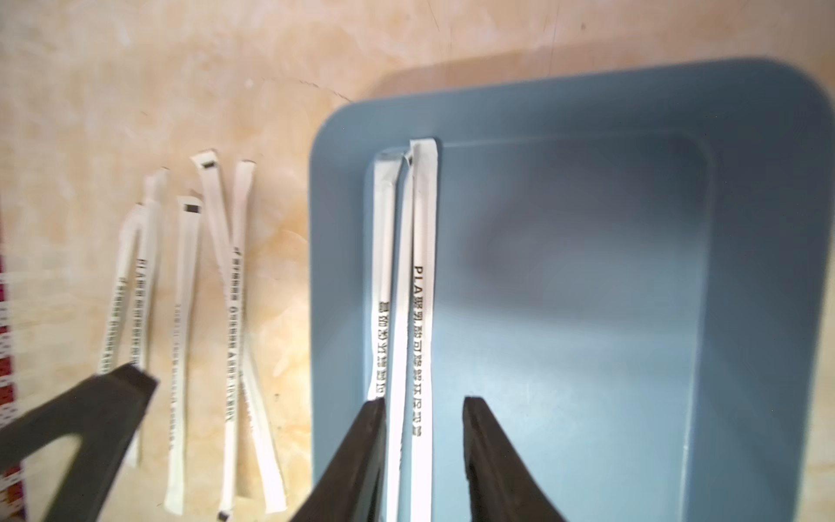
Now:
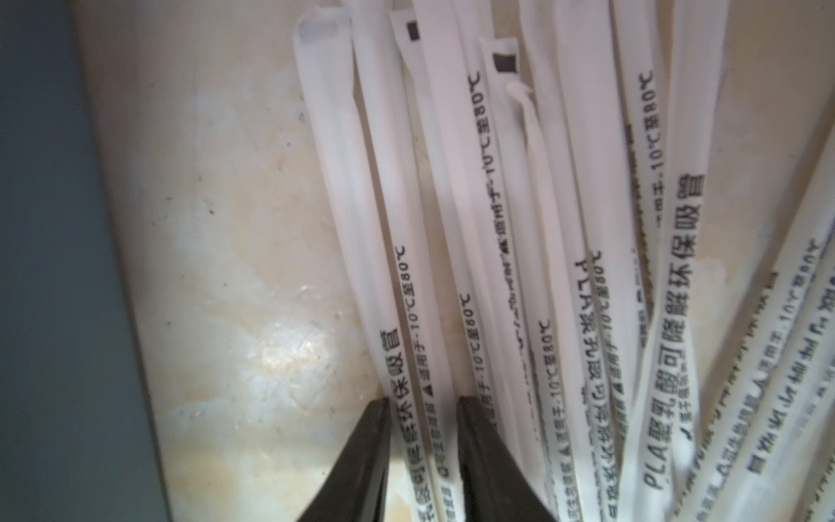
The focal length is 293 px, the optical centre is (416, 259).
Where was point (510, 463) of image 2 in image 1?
on the gripper
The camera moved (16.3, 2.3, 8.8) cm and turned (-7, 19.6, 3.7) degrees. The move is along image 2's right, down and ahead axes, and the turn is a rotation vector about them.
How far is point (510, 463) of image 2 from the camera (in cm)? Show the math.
In image 1: it moves with the camera, so can't triangulate
Depth ≈ 6.9 cm
